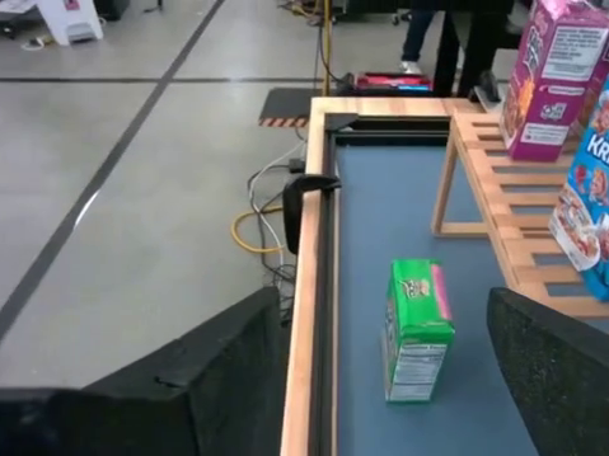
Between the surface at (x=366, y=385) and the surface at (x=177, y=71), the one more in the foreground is the surface at (x=366, y=385).
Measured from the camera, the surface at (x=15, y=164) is 218 cm away.
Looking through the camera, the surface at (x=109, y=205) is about 191 cm away.
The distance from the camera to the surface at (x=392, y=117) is 72 cm.
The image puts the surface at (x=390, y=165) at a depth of 64 cm.
